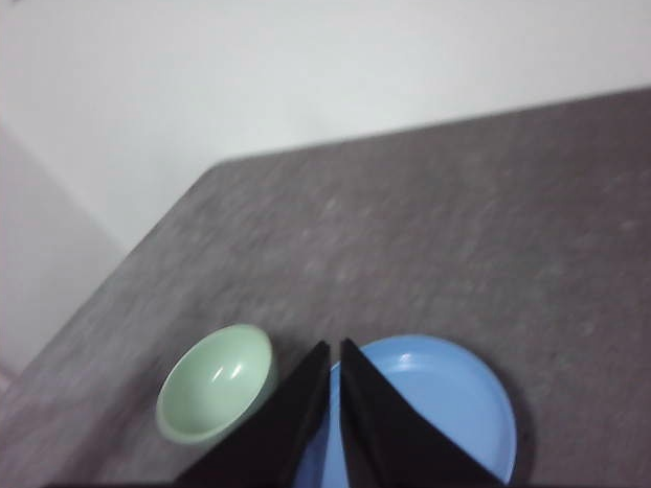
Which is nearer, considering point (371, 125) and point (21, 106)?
point (371, 125)

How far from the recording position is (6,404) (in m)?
0.72

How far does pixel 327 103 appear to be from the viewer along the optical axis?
0.86 metres

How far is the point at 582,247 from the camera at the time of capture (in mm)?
487

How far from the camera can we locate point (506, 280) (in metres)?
0.50

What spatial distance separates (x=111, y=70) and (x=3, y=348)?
81.5 cm

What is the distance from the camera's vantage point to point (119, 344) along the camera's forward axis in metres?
0.71

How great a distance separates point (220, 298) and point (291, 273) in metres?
0.12

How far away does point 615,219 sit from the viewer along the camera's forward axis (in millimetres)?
494

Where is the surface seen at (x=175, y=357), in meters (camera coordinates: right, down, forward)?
(-0.200, 0.152, 0.635)

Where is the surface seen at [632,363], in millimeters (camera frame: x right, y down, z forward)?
(251, 98, 383)

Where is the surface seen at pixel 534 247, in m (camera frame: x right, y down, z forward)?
(0.228, 0.003, 0.514)

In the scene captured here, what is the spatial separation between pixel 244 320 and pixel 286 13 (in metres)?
0.49

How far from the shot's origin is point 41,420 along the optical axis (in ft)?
2.15

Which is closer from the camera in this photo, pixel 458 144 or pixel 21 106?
pixel 458 144

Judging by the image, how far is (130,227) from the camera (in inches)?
56.82

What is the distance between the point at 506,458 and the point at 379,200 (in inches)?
16.46

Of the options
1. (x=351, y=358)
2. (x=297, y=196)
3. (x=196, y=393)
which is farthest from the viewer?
(x=297, y=196)

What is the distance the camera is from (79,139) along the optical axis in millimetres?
1222

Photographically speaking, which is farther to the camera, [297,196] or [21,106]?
[21,106]

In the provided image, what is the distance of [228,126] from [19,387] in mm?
602

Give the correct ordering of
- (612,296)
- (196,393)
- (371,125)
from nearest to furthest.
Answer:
(612,296)
(196,393)
(371,125)

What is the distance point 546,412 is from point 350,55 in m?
0.61
